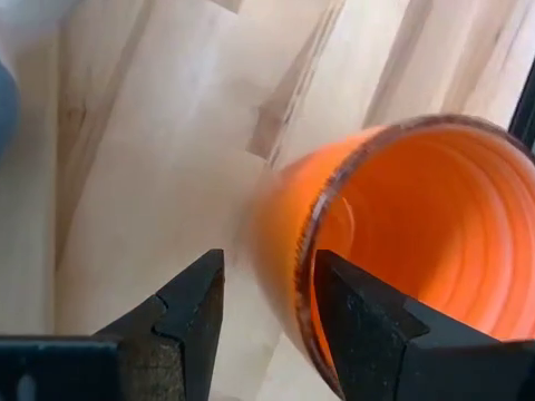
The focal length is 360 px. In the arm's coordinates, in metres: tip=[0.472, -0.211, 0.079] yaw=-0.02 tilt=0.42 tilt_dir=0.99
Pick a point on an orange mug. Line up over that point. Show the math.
Orange mug: at (424, 196)
Where the gripper would land: (275, 266)
Error right in the picture ≈ 0.070 m
Error up in the picture ≈ 0.021 m
Picture right, in the arm's axes = (cos(yaw), sin(yaw)) = (cos(-0.02), sin(-0.02)) = (1.000, -0.020)
Picture up, in the arm's axes = (-sin(yaw), cos(yaw)) = (0.020, 1.000)
Move = error right × picture right + error up × picture up = 0.070 × (1.000, -0.020) + 0.021 × (0.020, 1.000) = (0.070, 0.020) m
New position = tip + move = (0.472, -0.211) + (0.070, 0.020) = (0.542, -0.191) m
Distance to move = √(0.070² + 0.020²) = 0.073 m
Already lined up (within 0.02 m)? 0.073 ≥ 0.02, so no
